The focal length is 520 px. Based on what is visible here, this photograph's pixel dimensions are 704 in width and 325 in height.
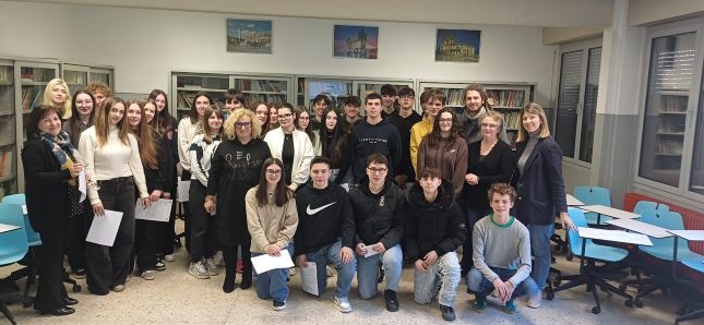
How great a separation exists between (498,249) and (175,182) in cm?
279

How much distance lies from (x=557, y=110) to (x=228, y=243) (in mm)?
5774

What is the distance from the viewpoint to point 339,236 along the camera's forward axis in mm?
3849

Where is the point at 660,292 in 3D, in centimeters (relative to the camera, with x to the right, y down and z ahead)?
(252, 106, 415)

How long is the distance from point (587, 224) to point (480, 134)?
1438mm

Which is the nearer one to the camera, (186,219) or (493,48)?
(186,219)

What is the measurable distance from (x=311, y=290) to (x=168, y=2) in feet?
11.4

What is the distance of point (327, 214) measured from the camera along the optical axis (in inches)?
149

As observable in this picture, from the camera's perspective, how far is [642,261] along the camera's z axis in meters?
4.51

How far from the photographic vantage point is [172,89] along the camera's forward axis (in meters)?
7.51

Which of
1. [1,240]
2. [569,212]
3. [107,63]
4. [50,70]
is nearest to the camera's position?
[1,240]

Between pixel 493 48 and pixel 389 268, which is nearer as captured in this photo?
pixel 389 268

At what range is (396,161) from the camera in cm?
429

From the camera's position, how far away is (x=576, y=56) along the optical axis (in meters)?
7.32

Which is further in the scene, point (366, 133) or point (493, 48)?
point (493, 48)

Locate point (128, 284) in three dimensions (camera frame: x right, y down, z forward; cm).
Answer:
(-175, 95, 407)

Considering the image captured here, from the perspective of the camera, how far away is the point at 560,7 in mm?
5701

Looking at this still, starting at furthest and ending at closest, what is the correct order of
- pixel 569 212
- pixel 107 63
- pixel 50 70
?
pixel 107 63, pixel 50 70, pixel 569 212

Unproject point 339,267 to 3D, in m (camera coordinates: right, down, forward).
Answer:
(-0.09, 0.76, 3.75)

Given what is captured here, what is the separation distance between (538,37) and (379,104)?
15.7ft

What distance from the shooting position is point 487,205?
158 inches

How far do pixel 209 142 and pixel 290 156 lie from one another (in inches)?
26.8

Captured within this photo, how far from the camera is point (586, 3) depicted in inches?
223
